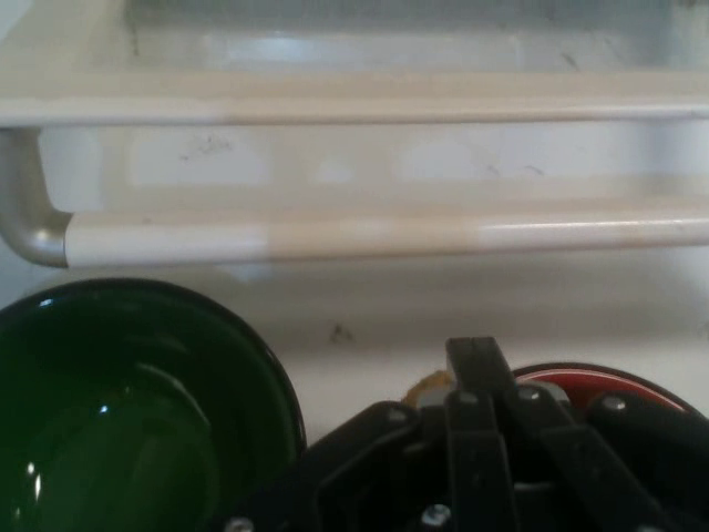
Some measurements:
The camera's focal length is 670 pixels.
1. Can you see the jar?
Nope.
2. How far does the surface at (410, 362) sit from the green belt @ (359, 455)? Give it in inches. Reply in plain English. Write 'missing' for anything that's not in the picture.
missing
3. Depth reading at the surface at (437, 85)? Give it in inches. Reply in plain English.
The range from the camera to the surface at (437, 85) is 8.9 inches.
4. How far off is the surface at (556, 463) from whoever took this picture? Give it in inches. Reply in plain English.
The estimated depth of the surface at (556, 463) from the camera is 4.3 inches.
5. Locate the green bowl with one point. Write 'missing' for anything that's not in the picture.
(122, 411)
